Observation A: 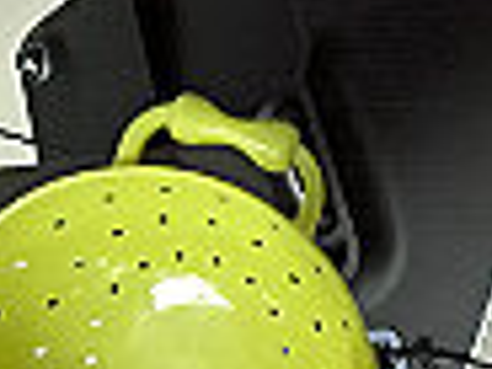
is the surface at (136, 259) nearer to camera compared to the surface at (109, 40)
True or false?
true

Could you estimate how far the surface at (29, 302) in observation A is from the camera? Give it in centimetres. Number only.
14.9

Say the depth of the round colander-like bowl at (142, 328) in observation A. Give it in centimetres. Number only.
15.6

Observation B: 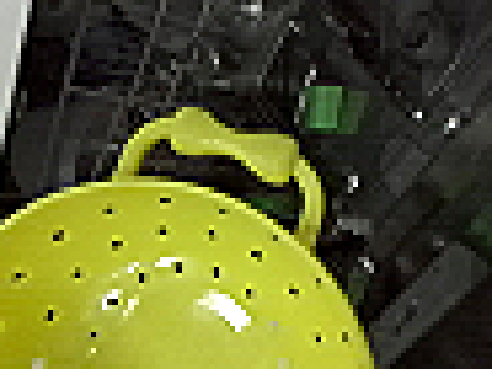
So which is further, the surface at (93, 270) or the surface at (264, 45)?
surface at (264, 45)

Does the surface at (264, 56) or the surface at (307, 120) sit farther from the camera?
surface at (264, 56)

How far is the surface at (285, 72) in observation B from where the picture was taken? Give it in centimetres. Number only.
61.2

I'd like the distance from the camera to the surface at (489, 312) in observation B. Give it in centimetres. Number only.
19.7

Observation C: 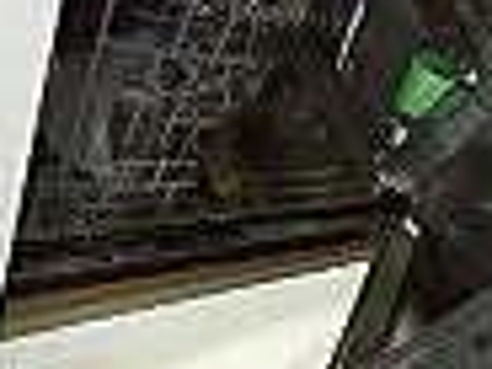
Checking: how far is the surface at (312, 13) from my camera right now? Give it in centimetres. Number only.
82.7

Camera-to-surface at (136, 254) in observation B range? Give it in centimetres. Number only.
18.9

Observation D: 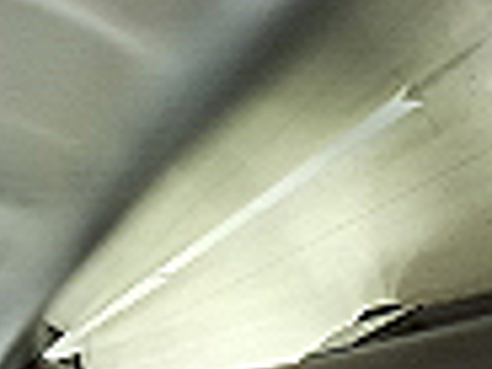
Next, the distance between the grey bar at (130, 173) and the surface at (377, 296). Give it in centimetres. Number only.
82.4

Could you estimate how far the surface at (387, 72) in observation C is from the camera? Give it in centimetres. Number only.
78.8

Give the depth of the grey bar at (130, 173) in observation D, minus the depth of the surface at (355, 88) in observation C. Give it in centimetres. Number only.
-59.4

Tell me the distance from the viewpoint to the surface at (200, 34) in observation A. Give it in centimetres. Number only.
57.1

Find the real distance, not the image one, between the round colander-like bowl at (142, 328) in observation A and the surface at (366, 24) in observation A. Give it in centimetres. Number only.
33.8

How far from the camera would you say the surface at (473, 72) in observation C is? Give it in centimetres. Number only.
71.5

